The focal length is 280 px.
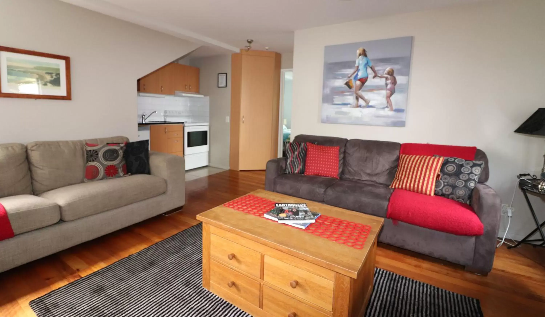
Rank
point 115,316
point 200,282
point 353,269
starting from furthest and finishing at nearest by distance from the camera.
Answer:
point 200,282
point 115,316
point 353,269

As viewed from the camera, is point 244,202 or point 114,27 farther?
point 114,27

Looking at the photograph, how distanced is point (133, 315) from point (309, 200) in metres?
1.70

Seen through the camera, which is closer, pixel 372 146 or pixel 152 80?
pixel 372 146

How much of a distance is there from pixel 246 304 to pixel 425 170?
6.61 feet

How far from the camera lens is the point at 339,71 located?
3668 mm

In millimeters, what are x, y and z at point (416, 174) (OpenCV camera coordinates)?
(1378, 151, 2719)

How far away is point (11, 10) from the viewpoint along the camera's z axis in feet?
8.78

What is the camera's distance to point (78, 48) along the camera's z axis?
10.5ft

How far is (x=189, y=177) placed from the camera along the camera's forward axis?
16.6ft

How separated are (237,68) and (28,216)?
407 cm

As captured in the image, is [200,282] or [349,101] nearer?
[200,282]

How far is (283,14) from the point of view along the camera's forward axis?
3.34 m

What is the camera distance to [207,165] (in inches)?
238

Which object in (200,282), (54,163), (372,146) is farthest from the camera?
(372,146)

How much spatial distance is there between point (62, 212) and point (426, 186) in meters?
3.10

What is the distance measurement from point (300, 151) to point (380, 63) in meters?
1.42

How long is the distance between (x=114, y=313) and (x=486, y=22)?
3.99 metres

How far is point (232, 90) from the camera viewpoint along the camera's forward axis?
17.9 ft

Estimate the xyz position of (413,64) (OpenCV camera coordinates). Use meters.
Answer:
(1.61, -1.07, 3.22)

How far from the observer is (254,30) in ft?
13.2

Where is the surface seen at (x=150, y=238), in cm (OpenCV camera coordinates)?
(-116, 76, 269)

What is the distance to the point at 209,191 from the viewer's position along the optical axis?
4203mm
